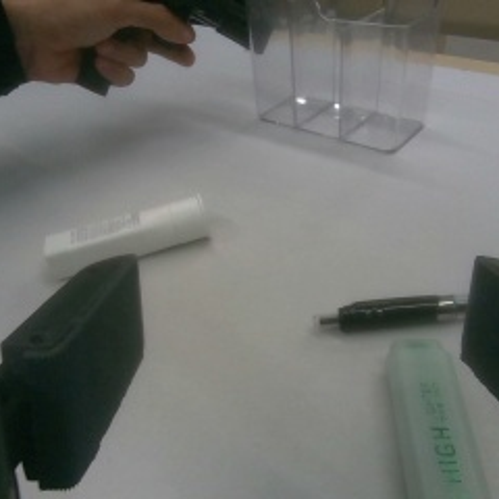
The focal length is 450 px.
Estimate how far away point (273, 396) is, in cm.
18.5
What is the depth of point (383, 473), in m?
0.158
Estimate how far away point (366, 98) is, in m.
0.311
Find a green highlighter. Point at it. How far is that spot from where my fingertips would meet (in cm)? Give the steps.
Where the fingertips would meet: at (297, 275), depth ~ 11.2 cm
Green highlighter: at (435, 435), depth ~ 15.0 cm
Forward = object depth - fingertip depth = 15.0 - 11.2 = 3.8 cm
Right of the fingertips ~ 4.9 cm
Down from the fingertips ~ 5.6 cm
Straight-line distance = sqrt(forward**2 + right**2 + down**2) = sqrt(3.8**2 + 4.9**2 + 5.6**2) = 8.4 cm
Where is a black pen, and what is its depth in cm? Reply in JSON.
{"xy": [373, 314], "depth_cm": 20.4}
